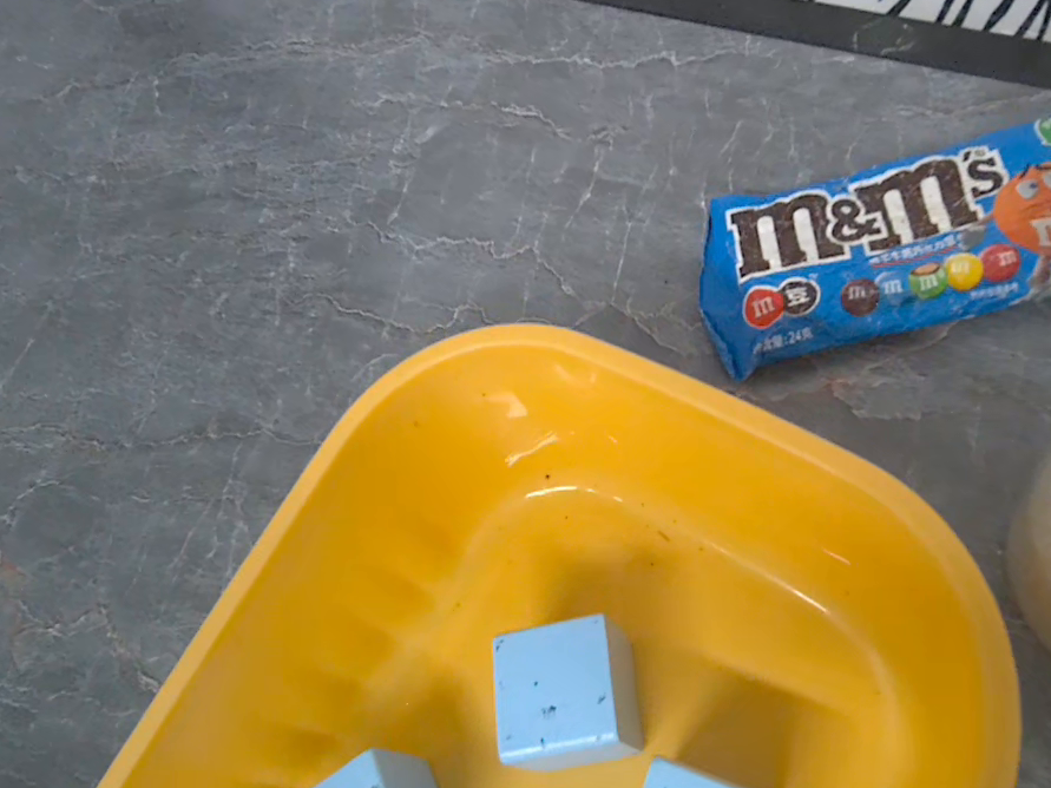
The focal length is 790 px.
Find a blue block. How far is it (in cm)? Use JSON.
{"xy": [562, 665], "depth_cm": 19.4}
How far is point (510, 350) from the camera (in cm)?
19.2
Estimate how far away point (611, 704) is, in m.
0.188
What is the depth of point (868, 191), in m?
0.247
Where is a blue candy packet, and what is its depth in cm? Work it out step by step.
Position in the image: (1042, 214)
Opposite edges: (911, 159), (959, 318)
Apparent size = √((959 − 911)² + (318 − 159)²) = 166 px
Physical size ≈ 5.1 cm
Distance from the camera = focal length × physical size / apparent size = 790 × 5.1 / 166 = 24.3 cm
